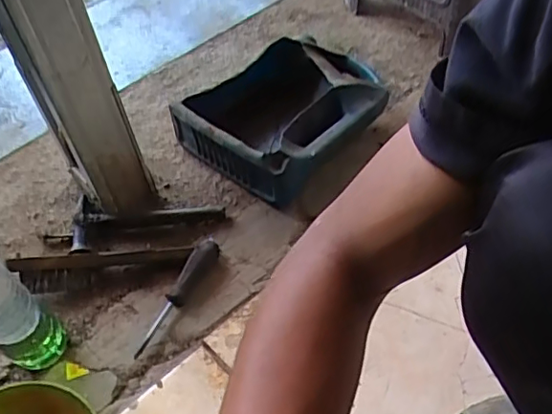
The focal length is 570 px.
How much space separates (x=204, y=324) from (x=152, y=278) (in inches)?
4.16

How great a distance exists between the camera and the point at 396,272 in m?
0.34

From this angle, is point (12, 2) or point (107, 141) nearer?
point (12, 2)

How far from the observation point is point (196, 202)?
80.9 cm

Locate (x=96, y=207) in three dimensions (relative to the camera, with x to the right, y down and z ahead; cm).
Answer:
(-24.9, 0.0, 78.7)

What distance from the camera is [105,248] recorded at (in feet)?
2.49

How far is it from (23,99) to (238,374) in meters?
0.86

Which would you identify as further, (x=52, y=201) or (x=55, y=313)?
(x=52, y=201)

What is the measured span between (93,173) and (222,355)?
28.4cm

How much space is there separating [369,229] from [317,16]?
663 millimetres

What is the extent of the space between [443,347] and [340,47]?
1.617 feet

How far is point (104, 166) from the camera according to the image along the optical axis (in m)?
0.73

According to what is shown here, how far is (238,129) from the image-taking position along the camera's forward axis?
0.81m

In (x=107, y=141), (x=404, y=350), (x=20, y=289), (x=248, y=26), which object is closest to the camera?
(x=20, y=289)

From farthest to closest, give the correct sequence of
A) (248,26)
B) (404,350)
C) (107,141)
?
(248,26) > (107,141) > (404,350)

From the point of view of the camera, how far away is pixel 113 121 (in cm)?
79.2

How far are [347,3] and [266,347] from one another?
0.72m

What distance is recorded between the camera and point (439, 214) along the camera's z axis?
30.7cm

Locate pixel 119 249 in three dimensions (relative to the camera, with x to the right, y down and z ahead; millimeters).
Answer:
(-209, 56, 757)

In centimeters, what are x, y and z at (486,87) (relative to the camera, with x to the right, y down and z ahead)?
(9.9, -5.6, 26.6)

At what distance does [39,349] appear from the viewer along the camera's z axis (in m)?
0.64

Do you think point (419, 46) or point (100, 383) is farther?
point (419, 46)

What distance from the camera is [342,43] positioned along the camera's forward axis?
0.90 meters
